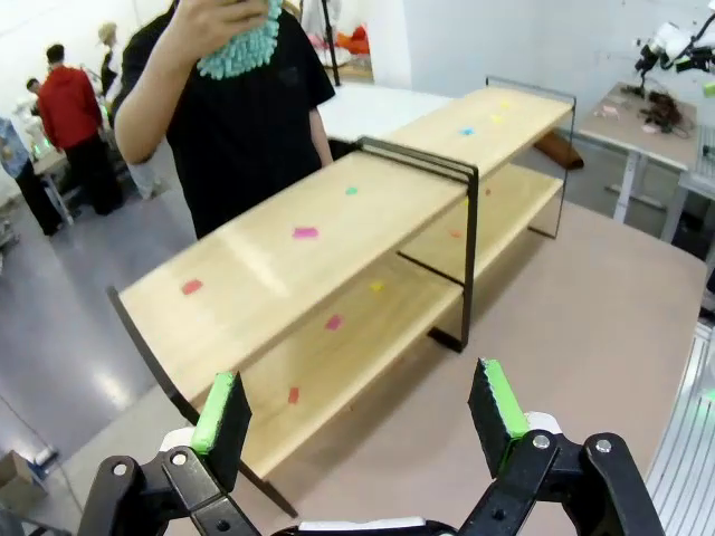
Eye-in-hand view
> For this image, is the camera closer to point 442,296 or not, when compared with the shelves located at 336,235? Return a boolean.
False
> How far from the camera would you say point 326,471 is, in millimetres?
It's 566 mm away.
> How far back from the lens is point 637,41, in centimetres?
Approximately 133.2 cm.
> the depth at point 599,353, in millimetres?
Roughly 645 mm from the viewpoint.
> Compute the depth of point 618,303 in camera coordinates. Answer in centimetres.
The camera is 71.9 cm from point 618,303.
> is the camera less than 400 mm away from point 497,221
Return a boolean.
False
